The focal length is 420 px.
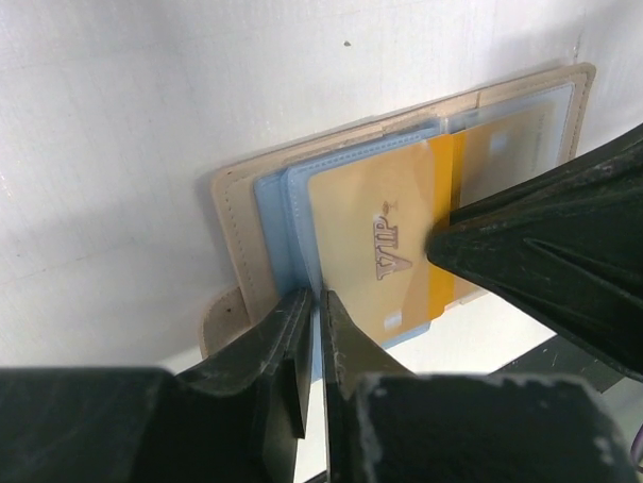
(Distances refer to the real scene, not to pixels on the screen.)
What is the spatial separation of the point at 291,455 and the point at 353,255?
69mm

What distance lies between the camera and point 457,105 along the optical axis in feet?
0.49

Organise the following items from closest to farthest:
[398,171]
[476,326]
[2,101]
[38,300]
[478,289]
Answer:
1. [2,101]
2. [38,300]
3. [398,171]
4. [478,289]
5. [476,326]

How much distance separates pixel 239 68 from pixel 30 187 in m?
0.06

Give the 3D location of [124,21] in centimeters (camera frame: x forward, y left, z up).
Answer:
(9.5, 4.5, 5.0)

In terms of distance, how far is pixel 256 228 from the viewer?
0.13m

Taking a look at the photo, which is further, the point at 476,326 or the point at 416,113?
the point at 476,326

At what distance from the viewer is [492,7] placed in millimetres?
139

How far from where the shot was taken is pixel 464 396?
0.03 meters

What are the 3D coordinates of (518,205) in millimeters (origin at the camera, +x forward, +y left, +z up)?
(138, -66, 12)

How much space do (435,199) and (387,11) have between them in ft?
0.22

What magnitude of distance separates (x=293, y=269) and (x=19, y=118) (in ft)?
0.28

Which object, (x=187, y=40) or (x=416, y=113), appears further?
(x=416, y=113)

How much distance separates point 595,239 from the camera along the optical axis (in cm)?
12.5

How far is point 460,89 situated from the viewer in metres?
0.15

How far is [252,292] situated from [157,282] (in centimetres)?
3.1

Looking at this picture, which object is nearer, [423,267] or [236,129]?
[236,129]

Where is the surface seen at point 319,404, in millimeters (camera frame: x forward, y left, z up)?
(194, 1, -77)

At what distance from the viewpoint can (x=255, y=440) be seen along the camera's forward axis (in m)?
0.06

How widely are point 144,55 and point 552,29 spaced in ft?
0.48

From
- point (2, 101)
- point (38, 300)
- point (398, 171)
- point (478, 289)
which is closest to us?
point (2, 101)

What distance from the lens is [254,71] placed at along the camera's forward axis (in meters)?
0.11

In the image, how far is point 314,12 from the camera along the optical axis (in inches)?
4.46
